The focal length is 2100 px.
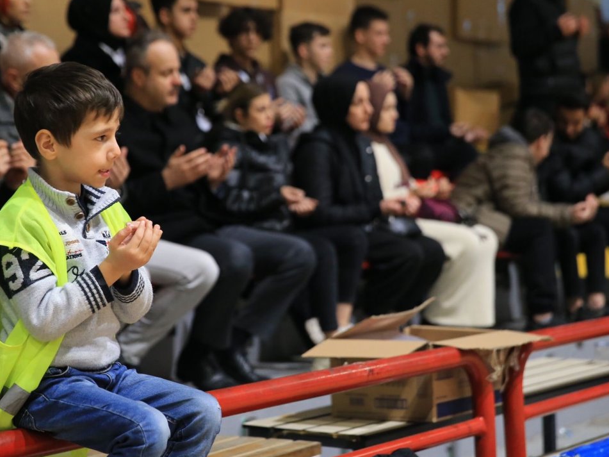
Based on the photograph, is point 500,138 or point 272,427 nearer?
point 272,427

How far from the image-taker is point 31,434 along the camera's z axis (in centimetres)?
348

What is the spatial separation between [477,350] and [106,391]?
1.90 meters

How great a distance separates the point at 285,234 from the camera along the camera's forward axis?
8.09 meters

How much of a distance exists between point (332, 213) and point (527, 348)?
328 cm

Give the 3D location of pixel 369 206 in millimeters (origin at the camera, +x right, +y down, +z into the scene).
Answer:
(280, -96, 8993)

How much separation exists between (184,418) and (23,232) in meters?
0.43

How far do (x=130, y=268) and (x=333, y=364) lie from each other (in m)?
2.16

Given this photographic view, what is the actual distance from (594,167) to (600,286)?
3.59 ft

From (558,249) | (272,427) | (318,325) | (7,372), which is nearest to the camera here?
(7,372)

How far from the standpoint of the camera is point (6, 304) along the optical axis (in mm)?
3510

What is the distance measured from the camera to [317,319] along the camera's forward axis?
826 centimetres

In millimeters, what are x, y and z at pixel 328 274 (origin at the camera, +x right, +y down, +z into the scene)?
(95, 179, 8164)

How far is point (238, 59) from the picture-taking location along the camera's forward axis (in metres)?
10.5

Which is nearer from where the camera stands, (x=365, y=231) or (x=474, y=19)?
(x=365, y=231)

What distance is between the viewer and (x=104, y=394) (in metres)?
3.48

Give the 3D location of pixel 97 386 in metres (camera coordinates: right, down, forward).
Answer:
(-0.35, 0.27, 3.55)

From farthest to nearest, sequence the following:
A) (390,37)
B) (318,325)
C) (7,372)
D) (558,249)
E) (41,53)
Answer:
(390,37) → (558,249) → (318,325) → (41,53) → (7,372)

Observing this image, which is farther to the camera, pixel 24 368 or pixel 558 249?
pixel 558 249

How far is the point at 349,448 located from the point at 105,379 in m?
1.76

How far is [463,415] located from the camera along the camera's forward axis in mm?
5700

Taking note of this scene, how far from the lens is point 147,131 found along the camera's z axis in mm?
7725

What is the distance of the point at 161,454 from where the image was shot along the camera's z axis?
3485mm
